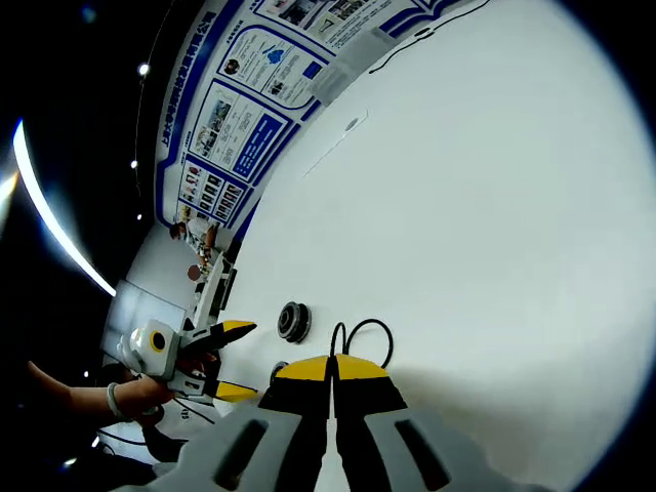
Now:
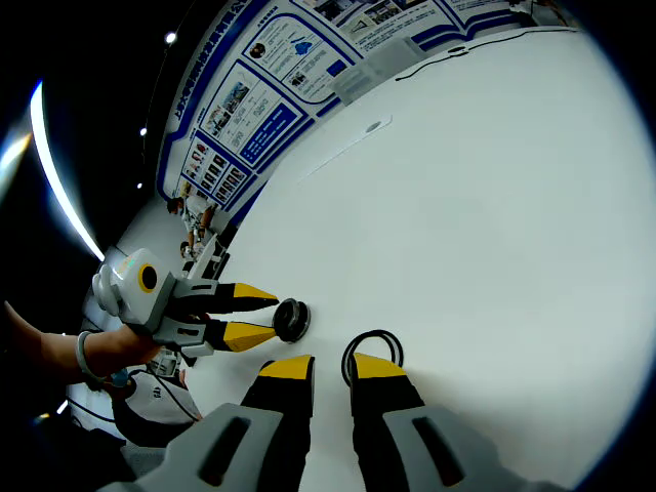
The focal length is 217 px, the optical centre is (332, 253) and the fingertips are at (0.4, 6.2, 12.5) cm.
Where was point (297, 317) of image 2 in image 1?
[299, 318]
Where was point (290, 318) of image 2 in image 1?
[292, 320]
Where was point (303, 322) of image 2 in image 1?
[305, 322]
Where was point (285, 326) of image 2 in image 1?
[289, 328]
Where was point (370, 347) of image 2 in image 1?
[364, 339]
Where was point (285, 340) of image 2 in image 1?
[291, 341]
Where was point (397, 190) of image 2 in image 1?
[379, 181]
